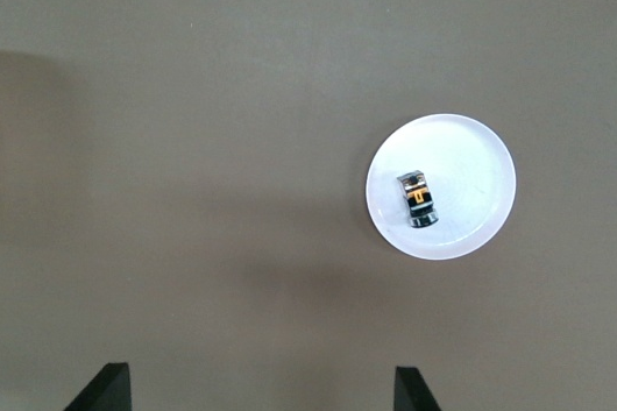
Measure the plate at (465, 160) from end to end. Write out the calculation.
Physical size ≈ 18.5 cm
Opposite edges: (366, 186), (515, 186)
Apparent size = 515 - 366 = 149 px
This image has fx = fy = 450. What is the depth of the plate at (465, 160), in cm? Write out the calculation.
Distance from the camera = focal length · physical size / apparent size = 450 · 18.5 / 149 = 55.9 cm
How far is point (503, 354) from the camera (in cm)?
62.8
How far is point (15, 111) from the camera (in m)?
0.60
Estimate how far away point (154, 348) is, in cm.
66.1
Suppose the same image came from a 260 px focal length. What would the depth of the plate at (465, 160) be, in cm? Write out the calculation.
Distance from the camera = focal length · physical size / apparent size = 260 · 18.5 / 149 = 32.3 cm
